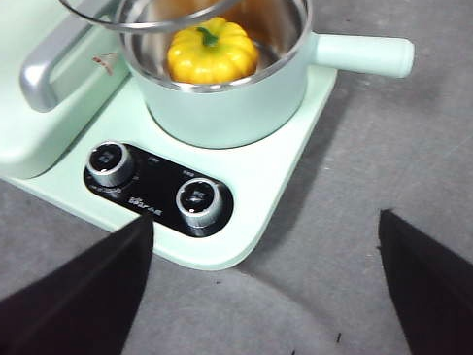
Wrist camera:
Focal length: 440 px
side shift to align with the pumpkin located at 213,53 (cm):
left: 4.4
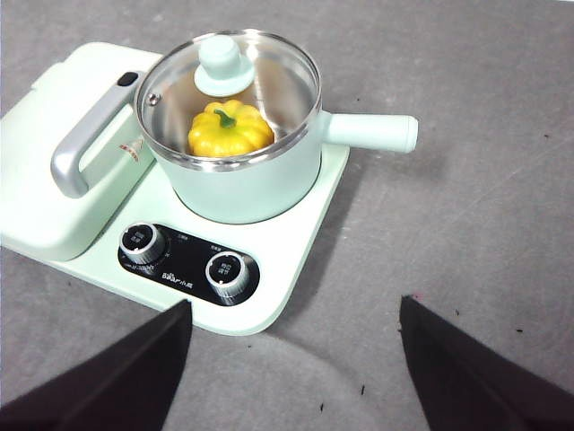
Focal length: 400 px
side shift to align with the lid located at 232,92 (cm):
left: 4.9
